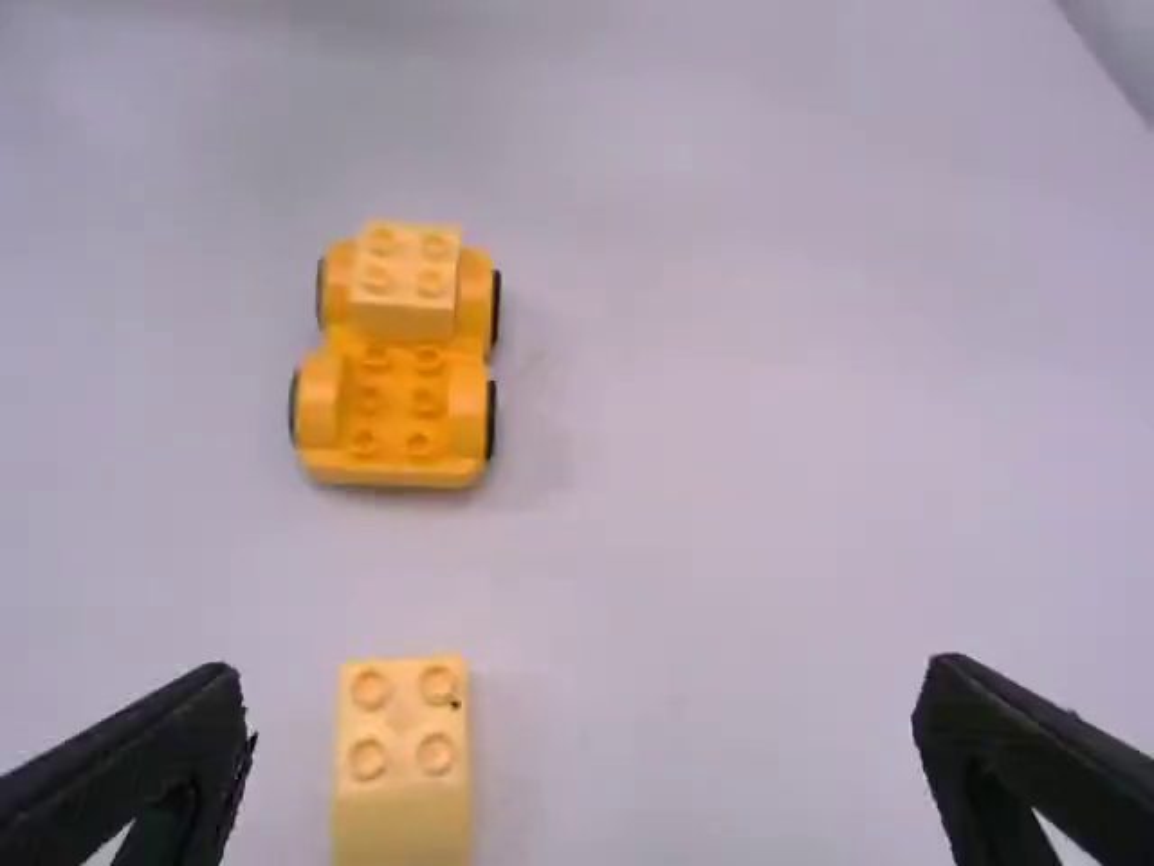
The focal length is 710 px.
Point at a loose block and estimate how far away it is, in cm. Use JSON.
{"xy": [402, 758], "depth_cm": 16.7}
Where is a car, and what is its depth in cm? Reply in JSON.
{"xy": [399, 359], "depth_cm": 22.7}
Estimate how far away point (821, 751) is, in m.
0.20
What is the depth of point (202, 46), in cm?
32.9
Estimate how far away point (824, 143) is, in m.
0.36
